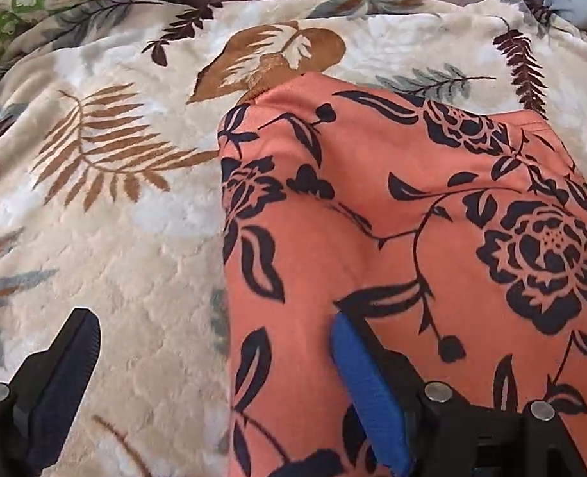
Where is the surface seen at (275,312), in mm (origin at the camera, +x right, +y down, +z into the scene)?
(-5, 25, 131)

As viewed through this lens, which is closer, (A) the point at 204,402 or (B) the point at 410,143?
(A) the point at 204,402

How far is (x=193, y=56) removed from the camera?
35.4 centimetres

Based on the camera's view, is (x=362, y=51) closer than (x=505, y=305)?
No

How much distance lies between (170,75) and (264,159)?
215 mm

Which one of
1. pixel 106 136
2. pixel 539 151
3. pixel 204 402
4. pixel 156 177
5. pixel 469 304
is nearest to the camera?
pixel 469 304

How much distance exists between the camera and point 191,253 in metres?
0.22

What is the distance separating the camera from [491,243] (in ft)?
0.51

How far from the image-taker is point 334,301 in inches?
5.19

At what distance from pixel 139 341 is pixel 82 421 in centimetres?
5.1

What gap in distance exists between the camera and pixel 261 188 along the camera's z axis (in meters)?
0.17

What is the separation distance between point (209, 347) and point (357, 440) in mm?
96

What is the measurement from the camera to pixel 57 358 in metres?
0.08

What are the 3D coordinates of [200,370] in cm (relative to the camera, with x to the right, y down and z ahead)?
(-4.2, 6.3, 17.6)

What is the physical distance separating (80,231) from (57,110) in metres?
0.16

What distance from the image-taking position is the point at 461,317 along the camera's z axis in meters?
0.14

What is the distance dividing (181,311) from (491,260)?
0.15 meters

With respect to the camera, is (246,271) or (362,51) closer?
(246,271)

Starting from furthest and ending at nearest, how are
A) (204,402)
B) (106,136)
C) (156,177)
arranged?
(106,136), (156,177), (204,402)

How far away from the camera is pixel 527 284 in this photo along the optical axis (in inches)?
5.65

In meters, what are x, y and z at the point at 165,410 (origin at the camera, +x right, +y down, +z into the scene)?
(-0.056, 0.080, 0.162)

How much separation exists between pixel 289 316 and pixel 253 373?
2.2 cm

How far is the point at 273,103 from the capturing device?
0.678 ft
